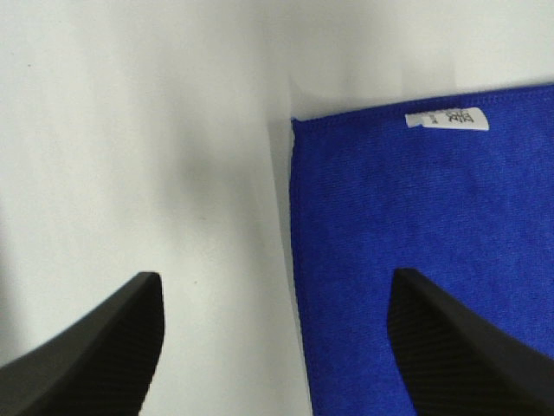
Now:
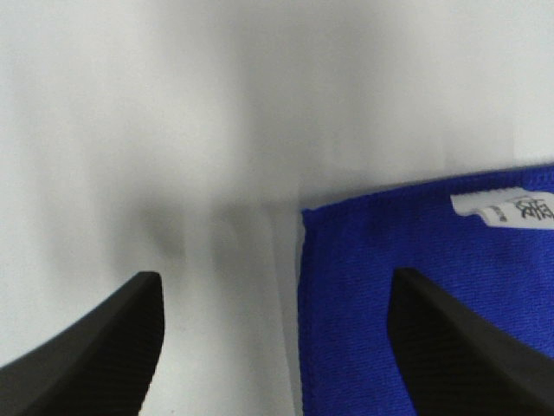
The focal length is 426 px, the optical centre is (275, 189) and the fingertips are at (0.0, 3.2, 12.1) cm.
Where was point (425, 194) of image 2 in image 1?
[386, 114]
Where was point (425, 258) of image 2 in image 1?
[386, 164]
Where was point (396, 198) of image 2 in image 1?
[363, 116]
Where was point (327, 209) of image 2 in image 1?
[311, 122]
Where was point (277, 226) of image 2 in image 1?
[273, 132]
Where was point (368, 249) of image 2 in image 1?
[343, 157]
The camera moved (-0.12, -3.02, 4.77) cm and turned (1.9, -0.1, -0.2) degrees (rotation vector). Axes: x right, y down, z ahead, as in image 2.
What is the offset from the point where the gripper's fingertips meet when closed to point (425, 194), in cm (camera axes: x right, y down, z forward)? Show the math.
Same point in image 1: (386, 114)
Lens distortion: small
Without the rotation = (386, 114) rotated by (-1.9, 0.1, 0.2) degrees = (386, 129)
Shift in y = 129 - 194 = -65 px
Pixels from centre = 129 - 189 = -60 px
Depth = (focal length * move down - pixels from centre * move ahead) / shift = (426 * (-3.02) - (-60) * 4.77) / (-65) = (-1286.52 - (-286.2)) / (-65) = -1000.32 / (-65) = 15.4 cm
Right of the camera = (x - centre x) * depth / focal length = (425 - 275) * 15.4 / 426 = 5.4 cm
Down from the camera = (y - centre y) * depth / focal length = (194 - 189) * 15.4 / 426 = 0.2 cm
From the fingertips = (right, down, depth) - fingertips = (5.4, 0.2, 15.4) - (0.0, 3.2, 12.1) = (5.4, -3.0, 3.3) cm
Would closing now pinch that exact spot? no
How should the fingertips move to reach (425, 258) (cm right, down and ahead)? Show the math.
Same point in image 1: (386, 164)
Lens distortion: small
Without the rotation = (386, 164) rotated by (-1.9, 0.1, 0.2) degrees = (387, 179)
Shift in y = 179 - 258 = -79 px
Pixels from centre = 179 - 189 = -10 px
Depth = (focal length * move down - pixels from centre * move ahead) / shift = (426 * (-3.02) - (-10) * 4.77) / (-79) = (-1286.52 - (-47.7)) / (-79) = -1238.82 / (-79) = 15.7 cm
Right of the camera = (x - centre x) * depth / focal length = (425 - 275) * 15.7 / 426 = 5.5 cm
Down from the camera = (y - centre y) * depth / focal length = (258 - 189) * 15.7 / 426 = 2.5 cm
From the fingertips = (right, down, depth) - fingertips = (5.5, 2.5, 15.7) - (0.0, 3.2, 12.1) = (5.5, -0.7, 3.6) cm
Would closing now pinch that exact spot? no
